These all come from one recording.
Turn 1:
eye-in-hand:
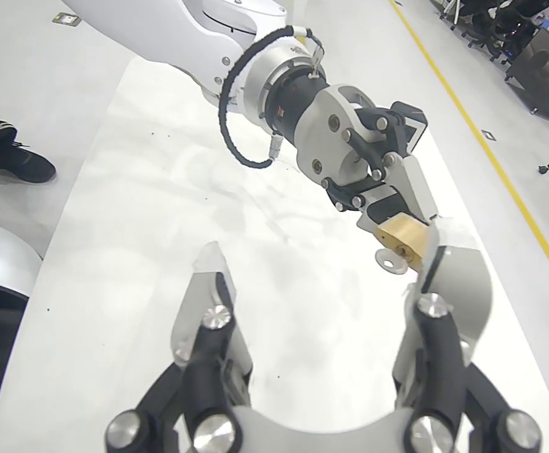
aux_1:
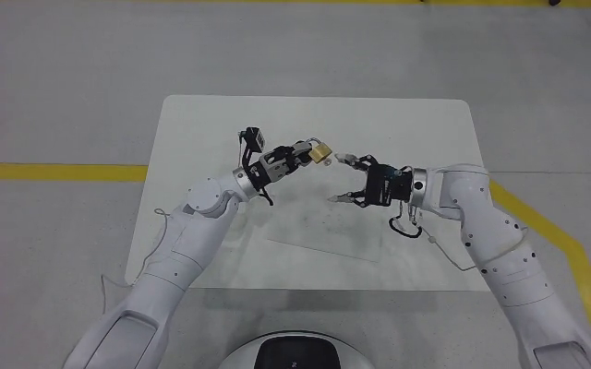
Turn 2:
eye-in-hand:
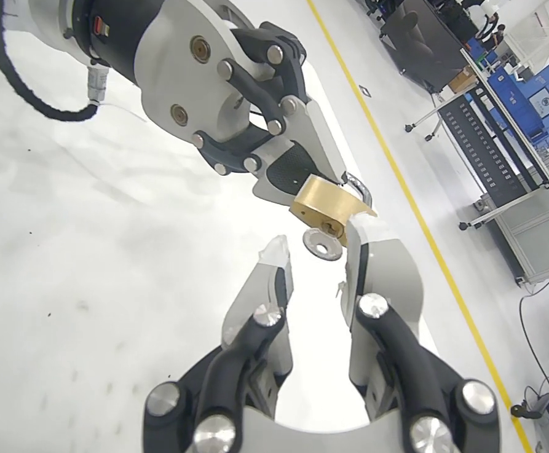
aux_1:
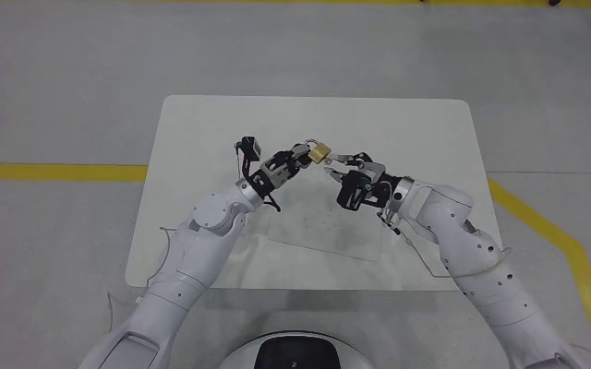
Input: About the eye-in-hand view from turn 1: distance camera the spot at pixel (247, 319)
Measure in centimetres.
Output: 30.9 cm.
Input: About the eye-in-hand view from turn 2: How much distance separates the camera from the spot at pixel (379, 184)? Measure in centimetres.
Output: 195.4 cm.
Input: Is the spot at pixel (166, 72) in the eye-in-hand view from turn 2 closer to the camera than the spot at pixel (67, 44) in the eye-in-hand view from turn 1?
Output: Yes.
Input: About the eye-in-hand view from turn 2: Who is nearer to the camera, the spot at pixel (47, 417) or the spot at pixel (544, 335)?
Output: The spot at pixel (47, 417).
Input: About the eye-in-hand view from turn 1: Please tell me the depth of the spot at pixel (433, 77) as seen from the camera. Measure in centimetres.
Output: 271.4 cm.
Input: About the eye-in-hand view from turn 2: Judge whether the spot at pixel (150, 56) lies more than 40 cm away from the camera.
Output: No.
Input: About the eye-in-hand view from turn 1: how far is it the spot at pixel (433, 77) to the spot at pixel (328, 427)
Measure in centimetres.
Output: 333.4 cm.
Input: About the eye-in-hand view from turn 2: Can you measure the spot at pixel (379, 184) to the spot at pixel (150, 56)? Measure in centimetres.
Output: 196.2 cm.
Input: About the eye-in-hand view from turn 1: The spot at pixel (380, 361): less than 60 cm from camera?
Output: Yes.
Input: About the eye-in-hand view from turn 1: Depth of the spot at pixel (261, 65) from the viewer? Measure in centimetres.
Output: 23.1 cm.
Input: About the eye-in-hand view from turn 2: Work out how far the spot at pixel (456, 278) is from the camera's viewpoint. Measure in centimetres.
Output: 188.9 cm.
